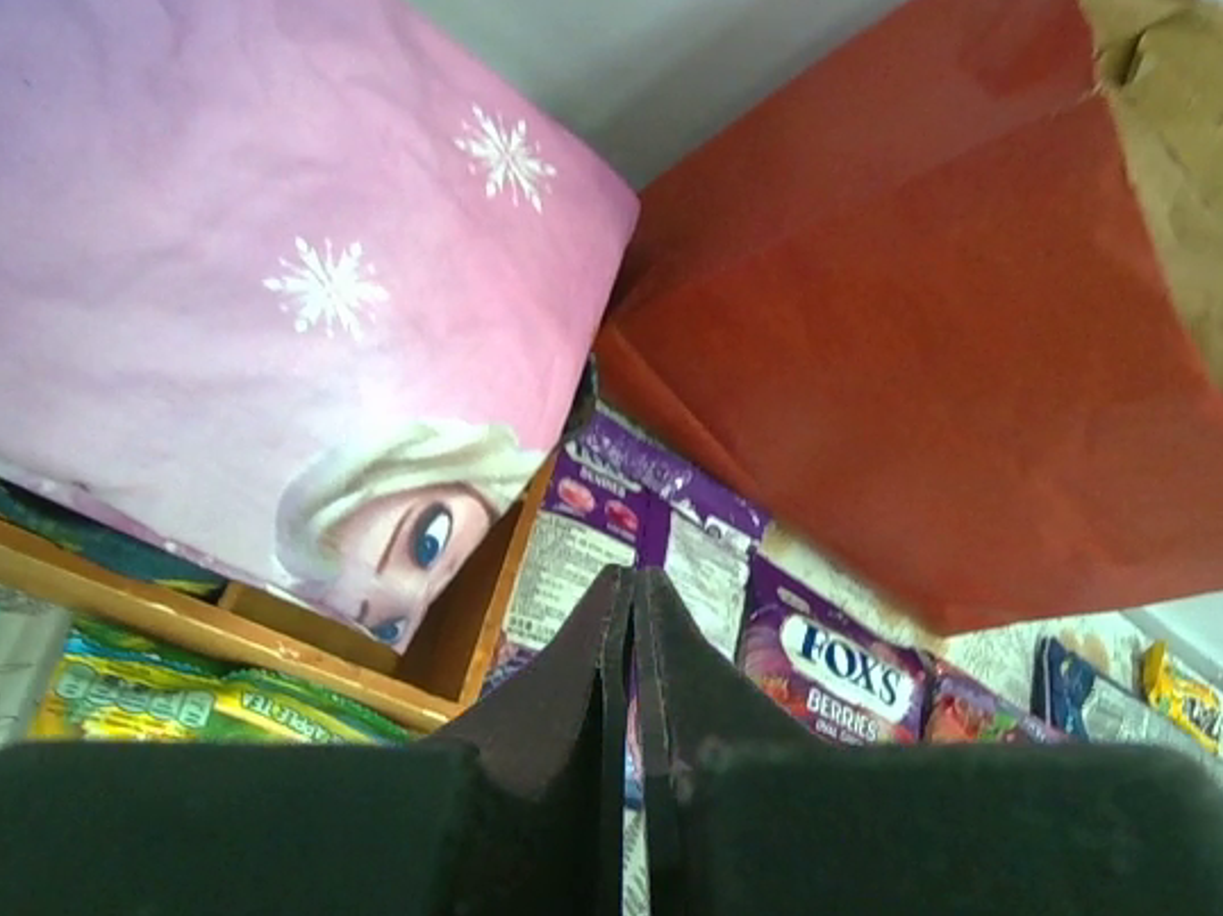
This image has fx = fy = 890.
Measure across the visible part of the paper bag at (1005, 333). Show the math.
Actual size ≈ 26.3 cm
Opposite edges: (824, 61), (1180, 594)
Size in the image = √((1180 − 824)² + (594 − 61)²) = 641 px
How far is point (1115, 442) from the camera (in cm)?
27.9
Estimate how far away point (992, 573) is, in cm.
41.6
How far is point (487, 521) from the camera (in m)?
0.302
